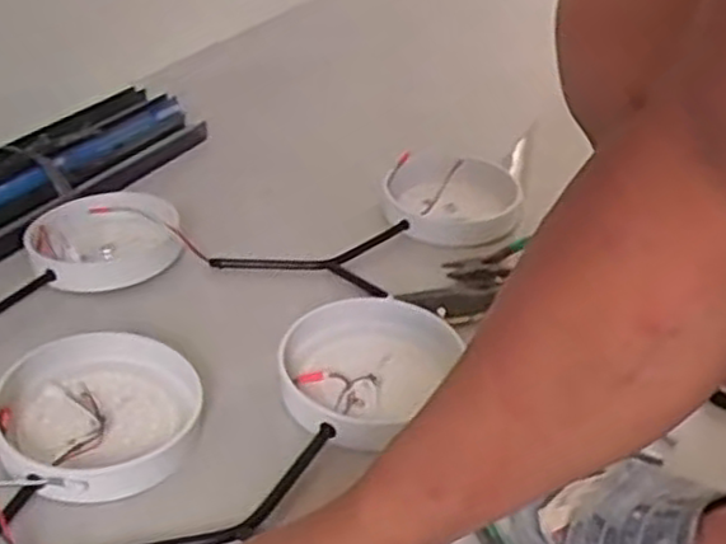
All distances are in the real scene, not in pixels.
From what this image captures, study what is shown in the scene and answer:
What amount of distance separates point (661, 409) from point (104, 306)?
22.03 inches

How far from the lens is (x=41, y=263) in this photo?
0.772m

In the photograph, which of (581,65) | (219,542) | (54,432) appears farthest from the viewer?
(54,432)

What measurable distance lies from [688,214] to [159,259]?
0.578 meters

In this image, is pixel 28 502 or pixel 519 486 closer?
pixel 519 486

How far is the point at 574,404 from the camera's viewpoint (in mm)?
348

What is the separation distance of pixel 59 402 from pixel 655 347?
463mm

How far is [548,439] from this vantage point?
357mm

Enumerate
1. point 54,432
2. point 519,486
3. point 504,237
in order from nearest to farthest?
point 519,486
point 54,432
point 504,237

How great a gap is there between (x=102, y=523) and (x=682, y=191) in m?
0.423

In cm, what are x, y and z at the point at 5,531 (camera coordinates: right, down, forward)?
(-22.2, 16.2, 53.1)

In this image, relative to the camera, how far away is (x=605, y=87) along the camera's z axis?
43.2cm

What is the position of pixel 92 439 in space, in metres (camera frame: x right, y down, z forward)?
(-0.191, 0.118, 0.606)

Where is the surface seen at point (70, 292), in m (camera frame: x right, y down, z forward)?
(-0.264, 0.019, 0.774)

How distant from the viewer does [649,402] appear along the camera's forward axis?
13.47 inches

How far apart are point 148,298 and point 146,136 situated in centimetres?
28.5

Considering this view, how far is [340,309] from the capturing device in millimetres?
729

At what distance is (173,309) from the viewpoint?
800mm

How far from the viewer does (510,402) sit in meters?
0.354

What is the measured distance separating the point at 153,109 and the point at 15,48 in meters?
0.404

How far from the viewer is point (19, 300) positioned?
0.742 meters

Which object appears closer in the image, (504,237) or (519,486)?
(519,486)

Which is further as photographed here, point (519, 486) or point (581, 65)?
point (581, 65)
